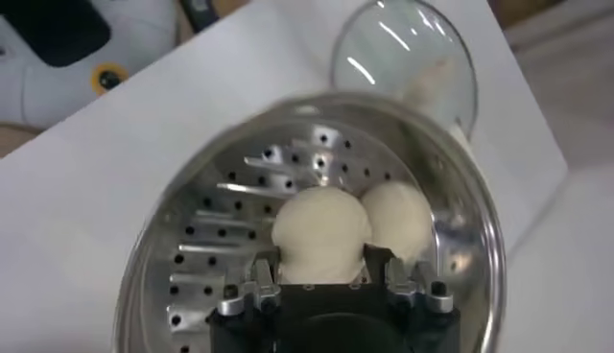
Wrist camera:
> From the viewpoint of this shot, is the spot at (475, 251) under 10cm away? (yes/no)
no
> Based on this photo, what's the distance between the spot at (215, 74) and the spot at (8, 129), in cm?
77.8cm
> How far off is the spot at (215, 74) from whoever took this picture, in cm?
39.8cm
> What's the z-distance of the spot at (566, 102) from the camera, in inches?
34.1in
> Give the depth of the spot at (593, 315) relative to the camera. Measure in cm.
43.4cm
